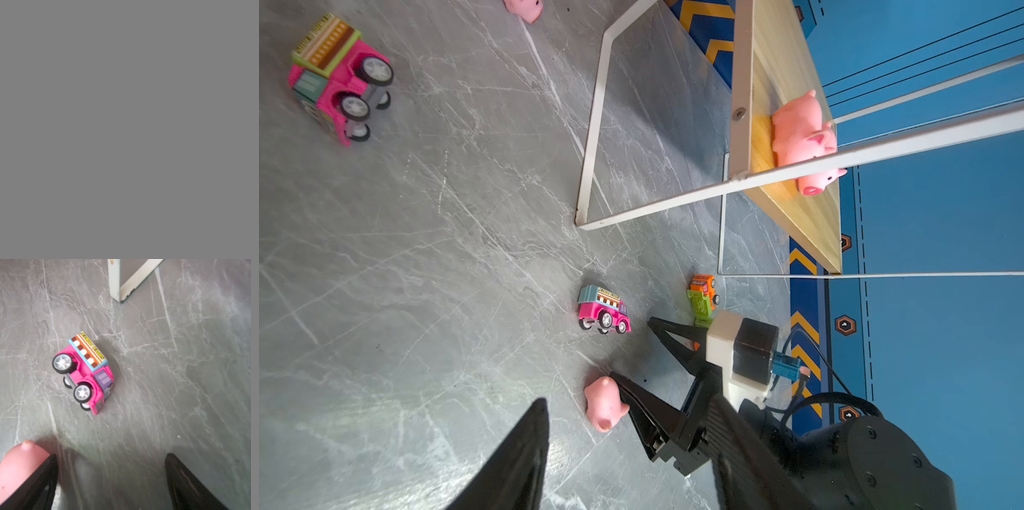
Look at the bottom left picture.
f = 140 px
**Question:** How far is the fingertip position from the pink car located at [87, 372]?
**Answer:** 0.057 metres

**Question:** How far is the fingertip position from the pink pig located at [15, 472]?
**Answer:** 0.055 metres

